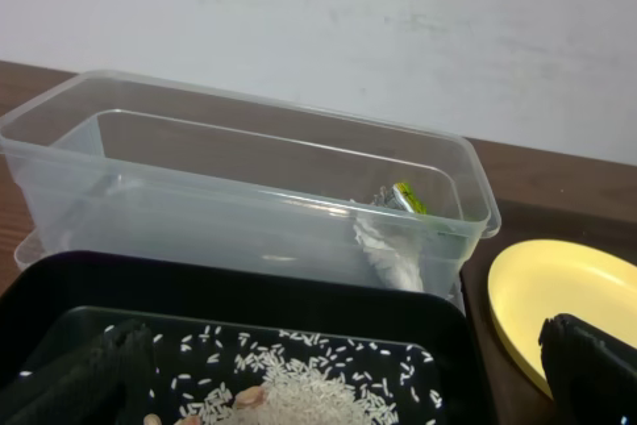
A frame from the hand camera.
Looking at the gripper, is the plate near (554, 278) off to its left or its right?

It's right for the plate near (554, 278).

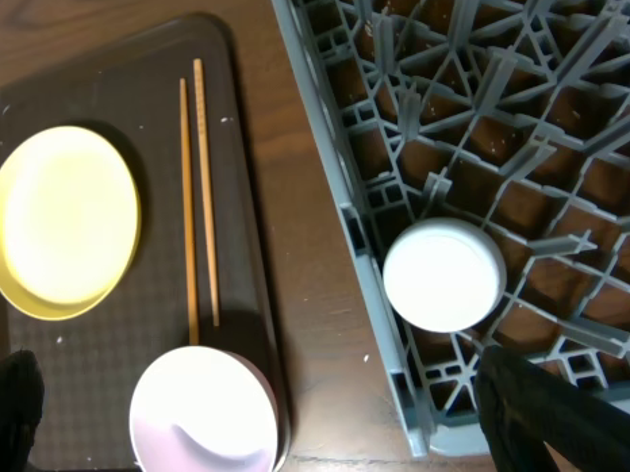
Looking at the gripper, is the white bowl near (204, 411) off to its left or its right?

It's left for the white bowl near (204, 411).

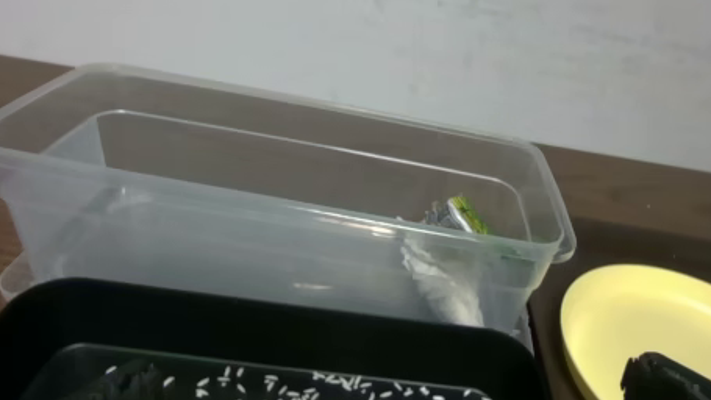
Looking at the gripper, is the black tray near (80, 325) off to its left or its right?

It's left for the black tray near (80, 325).

